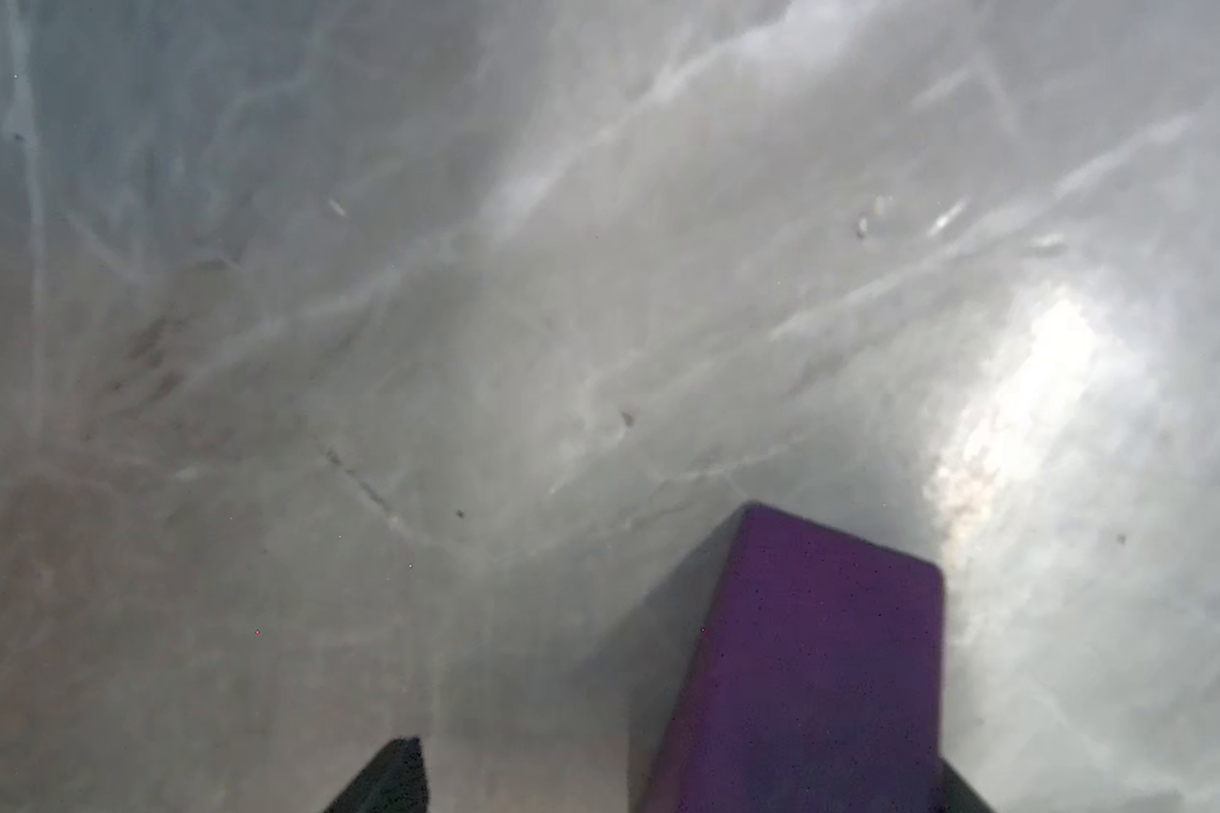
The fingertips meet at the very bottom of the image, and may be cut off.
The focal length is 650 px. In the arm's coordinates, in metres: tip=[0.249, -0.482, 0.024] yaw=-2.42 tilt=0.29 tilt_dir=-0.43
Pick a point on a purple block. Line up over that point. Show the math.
Purple block: at (786, 809)
Spot straight below the gripper: (656, 745)
Offset right in the picture ~ 0.018 m
Offset up in the picture ~ 0.012 m (measured parallel to the ground, though from here the point appears below the landing spot)
Picture right, in the arm's axes = (cos(yaw), sin(yaw)) = (cos(-2.42), sin(-2.42)) = (-0.751, -0.661)
Picture up, in the arm's axes = (-sin(yaw), cos(yaw)) = (0.661, -0.751)
Move = offset right * picture right + offset up * picture up = 0.018 * (-0.751, -0.661) + 0.012 * (0.661, -0.751) = (-0.006, -0.021) m
New position = tip + move = (0.249, -0.482) + (-0.006, -0.021) = (0.243, -0.503) m
Distance to move = sqrt((-0.006)**2 + (-0.021)**2) = 0.022 m
Lined up before moving (within 0.02 m)? 0.022 >= 0.02, so no
